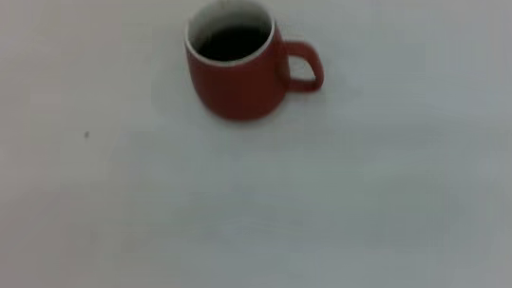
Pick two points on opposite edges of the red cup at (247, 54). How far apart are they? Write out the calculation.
Physical size ≈ 9.3 cm
Edge pixels: (191, 82), (281, 38)
Size in pixels = √((281 - 191)² + (82 - 38)²) = 100 px
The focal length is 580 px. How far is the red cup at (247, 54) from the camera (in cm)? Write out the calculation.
Depth = focal length · physical size / size in pixels = 580 · 9.3 / 100 = 53.9 cm
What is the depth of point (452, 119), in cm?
57.1
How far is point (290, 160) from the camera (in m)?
0.552
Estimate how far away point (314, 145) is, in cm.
55.9
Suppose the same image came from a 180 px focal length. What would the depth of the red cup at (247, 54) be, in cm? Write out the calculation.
Depth = focal length · physical size / size in pixels = 180 · 9.3 / 100 = 16.7 cm
